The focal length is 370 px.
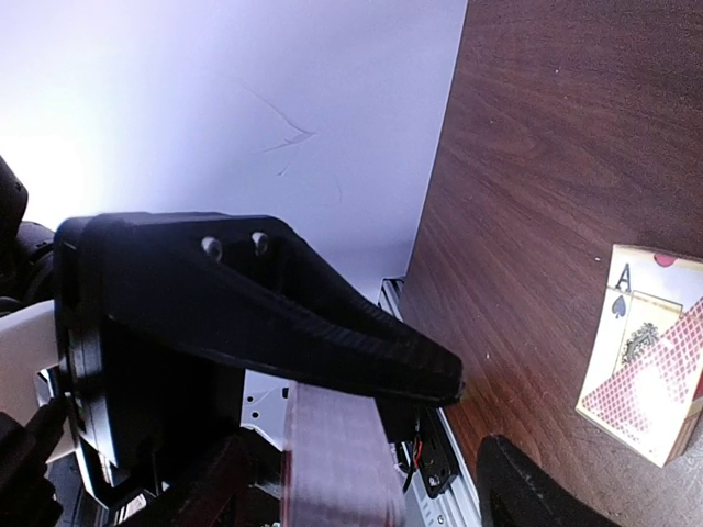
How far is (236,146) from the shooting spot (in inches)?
16.87

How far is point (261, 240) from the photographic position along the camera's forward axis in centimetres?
10.1

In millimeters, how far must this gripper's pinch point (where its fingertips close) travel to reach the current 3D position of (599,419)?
139

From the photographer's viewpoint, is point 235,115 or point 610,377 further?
point 235,115

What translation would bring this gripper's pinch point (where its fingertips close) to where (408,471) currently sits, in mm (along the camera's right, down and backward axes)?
(61, 206, -315)

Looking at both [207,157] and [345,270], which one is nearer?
[207,157]

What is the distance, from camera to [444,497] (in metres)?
0.327

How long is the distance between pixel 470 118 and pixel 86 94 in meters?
0.458

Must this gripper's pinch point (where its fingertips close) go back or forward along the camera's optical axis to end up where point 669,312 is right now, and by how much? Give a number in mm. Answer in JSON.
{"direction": "forward", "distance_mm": 28}

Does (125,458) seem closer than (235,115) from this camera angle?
Yes

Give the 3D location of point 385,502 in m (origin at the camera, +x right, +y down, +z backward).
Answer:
(0.004, 0.033, -0.043)

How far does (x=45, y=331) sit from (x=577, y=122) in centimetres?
27.9

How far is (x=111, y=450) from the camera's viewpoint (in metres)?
0.076

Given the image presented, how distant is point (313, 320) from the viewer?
7.5cm

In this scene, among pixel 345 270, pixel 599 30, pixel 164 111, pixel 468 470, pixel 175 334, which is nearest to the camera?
pixel 175 334

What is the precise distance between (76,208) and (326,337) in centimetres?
54.7

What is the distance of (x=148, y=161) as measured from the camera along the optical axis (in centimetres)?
41.8

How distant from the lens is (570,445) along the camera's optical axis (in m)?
0.188

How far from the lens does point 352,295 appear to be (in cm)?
10.2

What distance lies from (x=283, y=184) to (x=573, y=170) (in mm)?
348

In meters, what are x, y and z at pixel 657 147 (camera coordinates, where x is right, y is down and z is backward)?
(0.154, -0.058, -0.141)

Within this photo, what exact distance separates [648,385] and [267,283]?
0.166m

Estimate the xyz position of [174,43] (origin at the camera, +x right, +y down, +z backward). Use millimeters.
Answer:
(-212, -251, -344)

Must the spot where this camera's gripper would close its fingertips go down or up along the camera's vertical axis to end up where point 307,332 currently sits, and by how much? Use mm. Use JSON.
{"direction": "up", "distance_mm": 41}

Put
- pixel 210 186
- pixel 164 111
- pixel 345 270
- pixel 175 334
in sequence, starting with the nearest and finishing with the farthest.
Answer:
pixel 175 334 → pixel 164 111 → pixel 210 186 → pixel 345 270

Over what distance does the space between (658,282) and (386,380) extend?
5.46 inches

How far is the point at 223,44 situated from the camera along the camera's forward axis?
1.170ft
